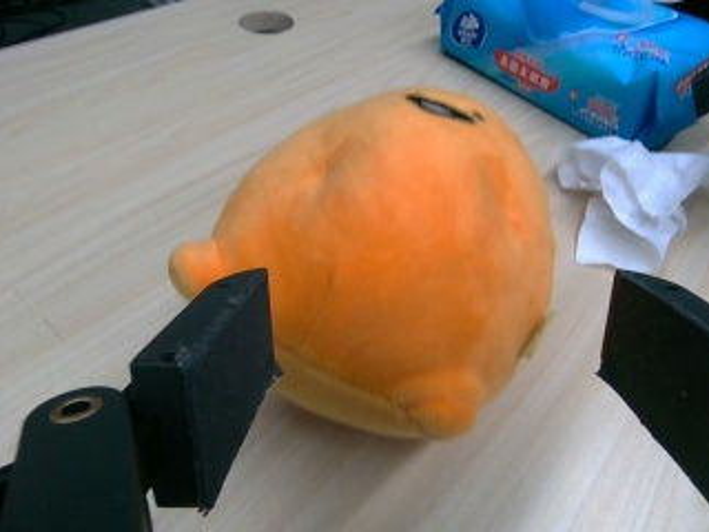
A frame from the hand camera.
how wide the orange plush toy at (382, 256) is (centimetres)? Digits only. 12
What depth does the camera see the orange plush toy at (382, 256) at (centimetres)? Digits only. 14
